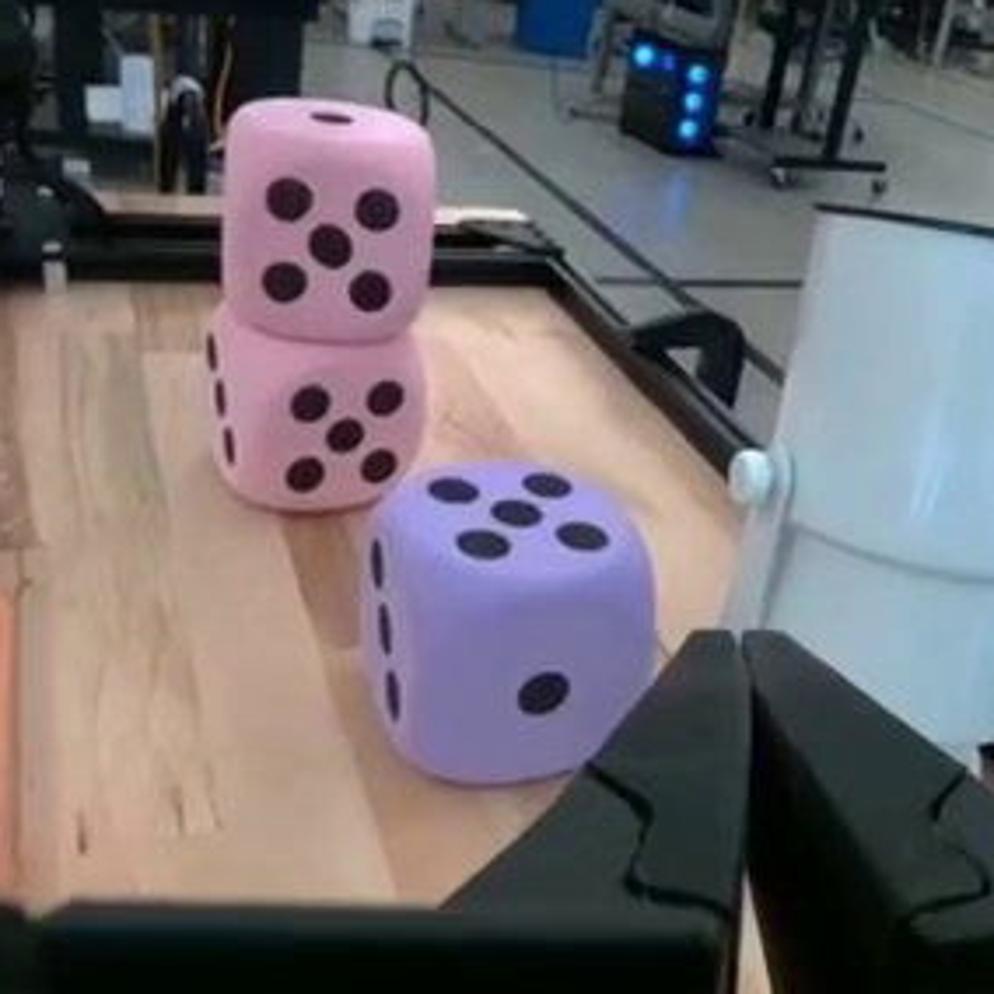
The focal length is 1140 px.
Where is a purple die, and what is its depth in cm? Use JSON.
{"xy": [509, 635], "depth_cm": 34.0}
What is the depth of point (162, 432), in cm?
53.6
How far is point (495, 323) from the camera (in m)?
0.73
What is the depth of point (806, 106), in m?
4.90
